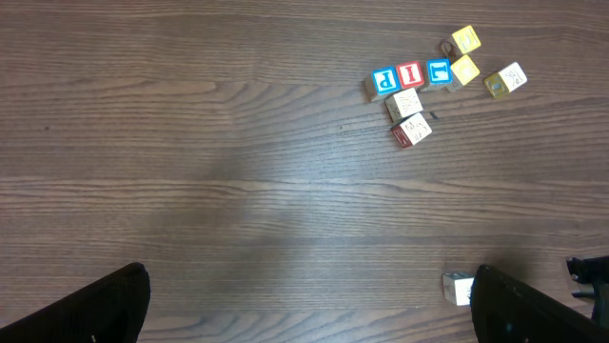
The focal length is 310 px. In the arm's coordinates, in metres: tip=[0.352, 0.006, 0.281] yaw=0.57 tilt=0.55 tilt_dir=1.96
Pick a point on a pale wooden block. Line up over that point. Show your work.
Pale wooden block: at (458, 281)
Where the gripper would land: (278, 219)
Error right in the picture ≈ 0.214 m
Error up in the picture ≈ -0.072 m
Picture right, in the arm's axes = (cos(yaw), sin(yaw)) = (cos(0.57), sin(0.57)) = (0.842, 0.540)
Picture up, in the arm's axes = (-sin(yaw), cos(yaw)) = (-0.540, 0.842)
Move = error right × picture right + error up × picture up = 0.214 × (0.842, 0.540) + (-0.072) × (-0.540, 0.842) = (0.219, 0.055) m
Target = tip + move = (0.352, 0.006) + (0.219, 0.055) = (0.571, 0.061) m
Distance to move = √(0.219² + 0.055²) = 0.226 m
Lined up before moving (within 0.02 m)? 0.226 ≥ 0.02, so no
